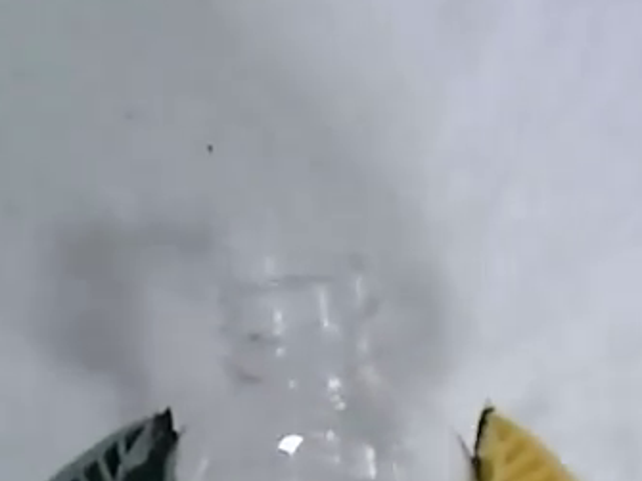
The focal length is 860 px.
The spot at (554, 301) sits 13.7 centimetres from the camera.
The spot at (554, 301) and the spot at (181, 299) sit about 5.8 centimetres from each other.
The depth of the spot at (259, 150) is 13.1 centimetres.
Taking depth into account, the spot at (470, 69) and the spot at (253, 411) are 6.3 centimetres apart.
Looking through the camera, the spot at (470, 69) is about 13.1 centimetres away.
The depth at the spot at (596, 81) is 13.2 centimetres.
distance from the spot at (259, 150) to the spot at (253, 395) is roughly 4.0 centimetres
Along the camera's viewing axis, the spot at (181, 299) is 13.3 centimetres out.
